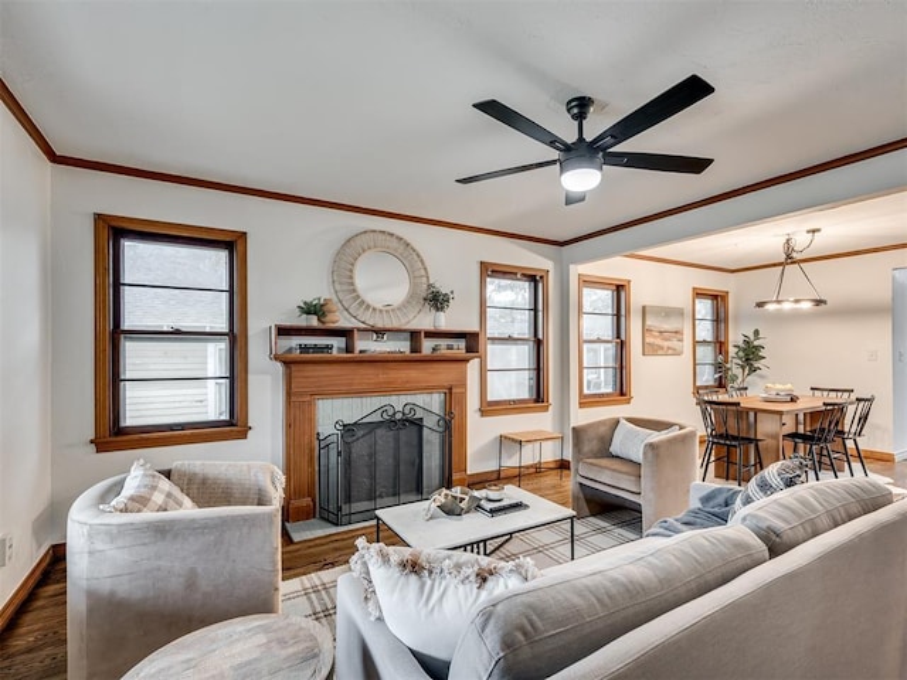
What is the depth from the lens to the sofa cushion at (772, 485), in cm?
196.4
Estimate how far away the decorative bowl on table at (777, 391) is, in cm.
491.4
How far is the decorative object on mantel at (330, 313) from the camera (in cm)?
371.3
